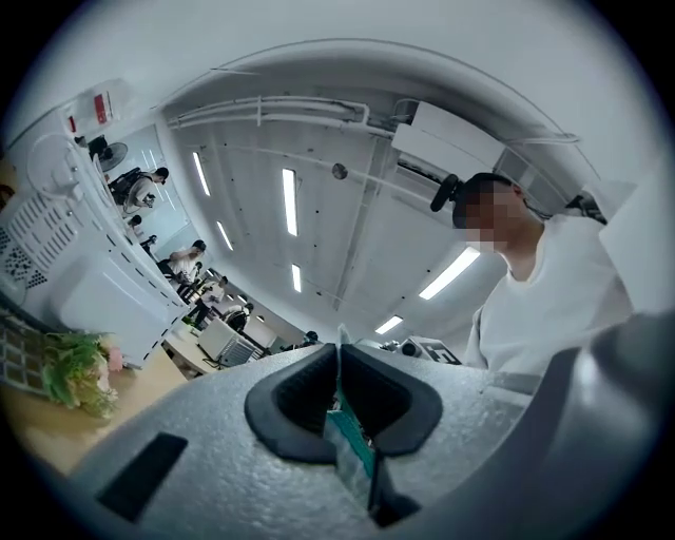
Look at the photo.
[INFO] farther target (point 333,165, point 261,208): point 261,208
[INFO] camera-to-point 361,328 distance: 5.45 m
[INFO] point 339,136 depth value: 2.10 m
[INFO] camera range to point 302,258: 4.77 m
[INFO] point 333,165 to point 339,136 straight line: 0.85 m
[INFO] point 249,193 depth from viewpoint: 3.96 m
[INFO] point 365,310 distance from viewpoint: 4.79 m
